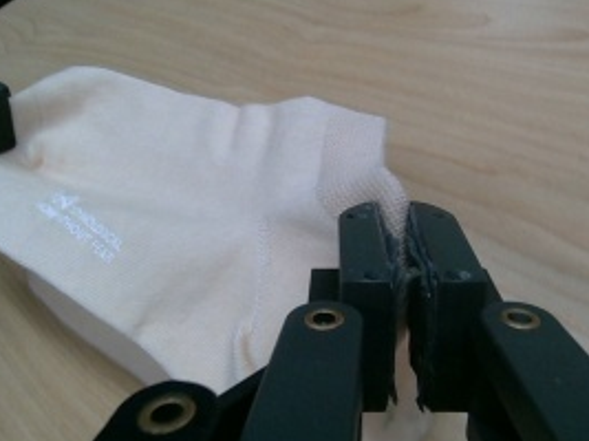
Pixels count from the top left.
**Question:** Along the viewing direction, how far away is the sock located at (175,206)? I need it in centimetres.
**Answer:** 14.7

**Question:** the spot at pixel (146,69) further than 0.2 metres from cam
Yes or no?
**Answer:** Yes

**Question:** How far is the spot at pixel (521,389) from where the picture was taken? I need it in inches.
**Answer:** 2.2

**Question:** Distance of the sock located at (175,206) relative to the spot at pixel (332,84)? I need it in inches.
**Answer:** 5.1

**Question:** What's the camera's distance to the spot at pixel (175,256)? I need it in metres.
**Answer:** 0.128

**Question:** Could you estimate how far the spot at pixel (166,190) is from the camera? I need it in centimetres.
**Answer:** 15.6

